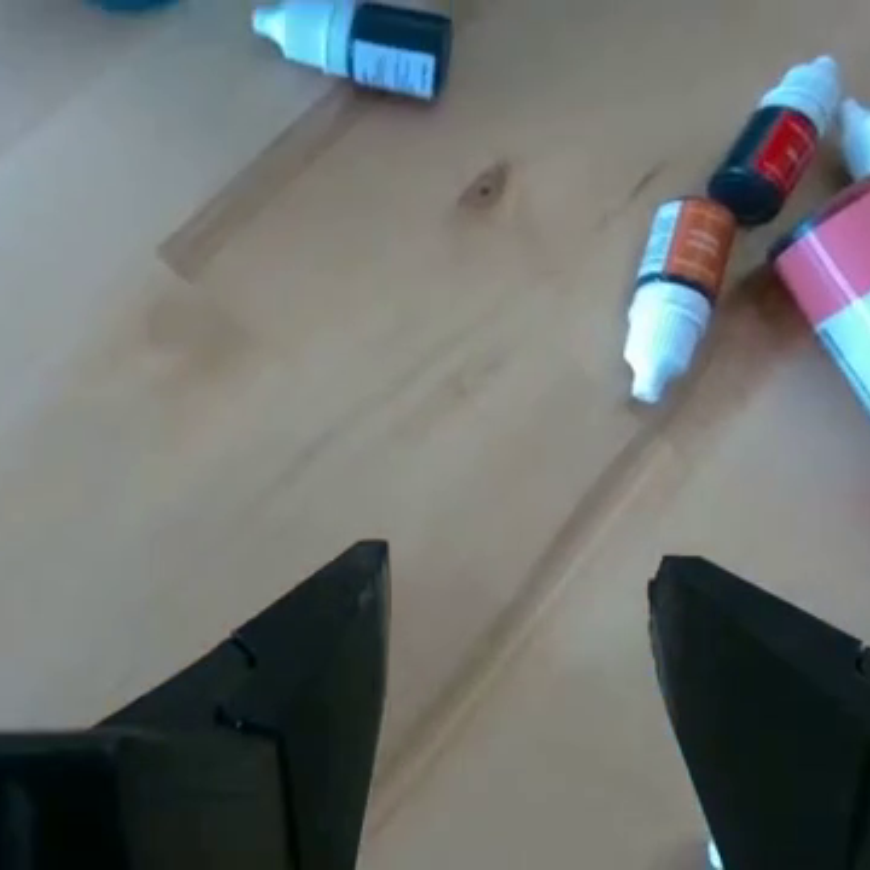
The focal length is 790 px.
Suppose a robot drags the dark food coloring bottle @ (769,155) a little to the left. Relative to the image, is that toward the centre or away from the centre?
Toward the centre
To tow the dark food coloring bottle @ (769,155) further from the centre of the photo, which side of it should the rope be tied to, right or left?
Right
